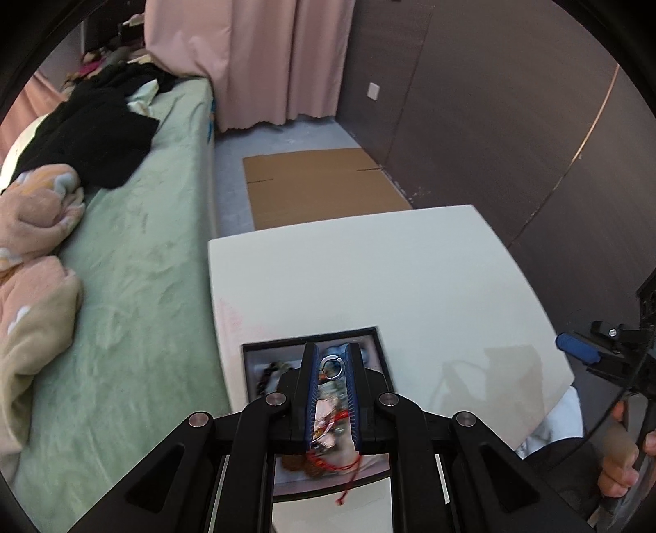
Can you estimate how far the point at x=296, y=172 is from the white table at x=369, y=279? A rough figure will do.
about 99 cm
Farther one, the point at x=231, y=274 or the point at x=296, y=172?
the point at x=296, y=172
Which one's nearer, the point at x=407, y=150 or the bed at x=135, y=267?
the bed at x=135, y=267
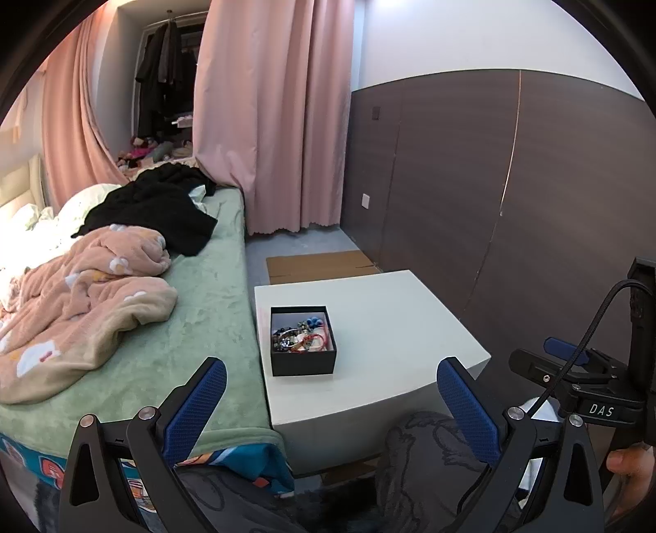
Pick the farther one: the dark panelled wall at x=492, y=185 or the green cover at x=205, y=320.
the dark panelled wall
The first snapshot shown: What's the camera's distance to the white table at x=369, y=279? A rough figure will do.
about 28 cm
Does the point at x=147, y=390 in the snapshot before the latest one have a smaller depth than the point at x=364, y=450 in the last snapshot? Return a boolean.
true
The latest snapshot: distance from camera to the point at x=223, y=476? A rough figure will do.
about 25 cm
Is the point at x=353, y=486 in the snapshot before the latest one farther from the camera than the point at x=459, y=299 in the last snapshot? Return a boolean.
false
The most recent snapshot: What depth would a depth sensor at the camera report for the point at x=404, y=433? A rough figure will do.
about 35 cm
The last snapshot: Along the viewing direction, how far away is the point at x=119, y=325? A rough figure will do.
about 35 cm
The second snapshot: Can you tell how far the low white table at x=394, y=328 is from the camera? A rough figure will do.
about 52 cm
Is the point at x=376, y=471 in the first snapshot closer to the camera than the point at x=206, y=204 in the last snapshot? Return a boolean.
true
